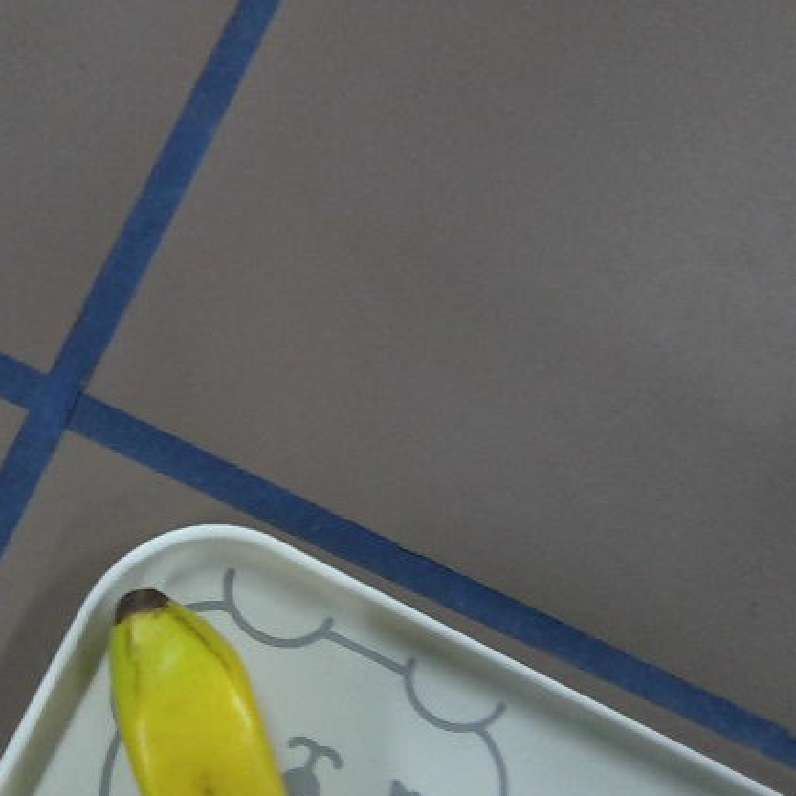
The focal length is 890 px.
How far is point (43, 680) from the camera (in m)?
0.219
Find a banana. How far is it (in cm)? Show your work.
Pixel: (198, 743)
Edges: (139, 780), (266, 738)
Size in the image = sqrt((266 - 139)**2 + (780 - 738)**2) = 134 px
True size ~ 2.9 cm
Depth = focal length * true size / size in the image = 890 * 2.9 / 134 = 19.3 cm
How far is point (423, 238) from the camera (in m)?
0.243
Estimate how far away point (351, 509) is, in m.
0.236
